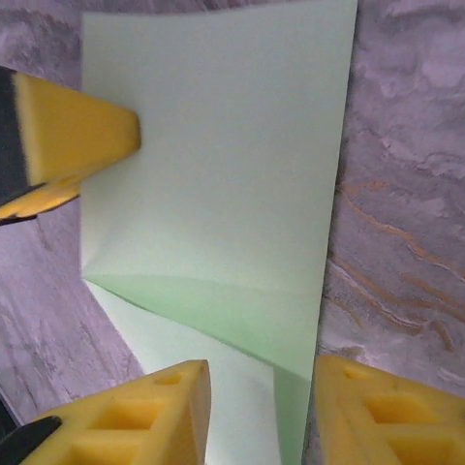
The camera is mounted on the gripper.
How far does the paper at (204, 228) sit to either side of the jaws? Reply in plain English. The left-right offset of the paper at (204, 228) with respect to the end effector is 23 millimeters left.
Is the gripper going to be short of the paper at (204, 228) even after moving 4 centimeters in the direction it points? Yes
